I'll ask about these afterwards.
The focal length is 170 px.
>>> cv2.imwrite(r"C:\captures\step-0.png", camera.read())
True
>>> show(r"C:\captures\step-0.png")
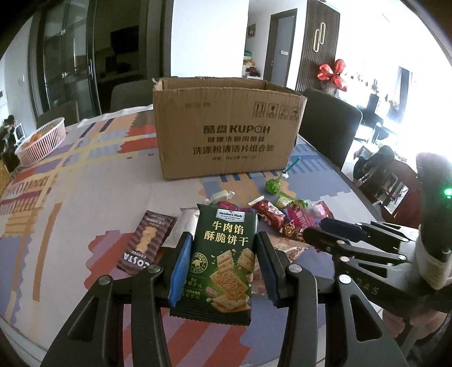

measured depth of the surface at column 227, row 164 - 28.0 cm
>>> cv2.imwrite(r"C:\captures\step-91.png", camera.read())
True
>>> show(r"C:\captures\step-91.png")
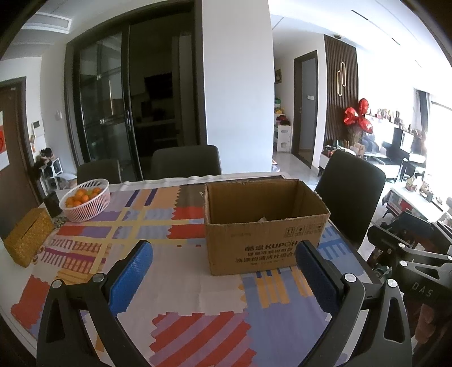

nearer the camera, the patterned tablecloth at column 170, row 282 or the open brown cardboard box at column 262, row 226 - the open brown cardboard box
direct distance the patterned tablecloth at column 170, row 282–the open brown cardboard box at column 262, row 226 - 23.1 cm
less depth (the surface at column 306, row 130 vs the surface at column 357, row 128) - the surface at column 357, row 128
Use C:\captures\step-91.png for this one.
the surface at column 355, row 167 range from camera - 66.3 cm
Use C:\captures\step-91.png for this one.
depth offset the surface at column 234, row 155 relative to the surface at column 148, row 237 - 108.6 cm
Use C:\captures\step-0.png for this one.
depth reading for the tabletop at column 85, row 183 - 26.1 cm
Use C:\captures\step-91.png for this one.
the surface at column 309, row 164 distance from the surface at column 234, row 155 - 195.3 cm
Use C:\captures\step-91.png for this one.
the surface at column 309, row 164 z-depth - 282.8 cm
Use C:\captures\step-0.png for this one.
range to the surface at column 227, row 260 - 10.3 cm
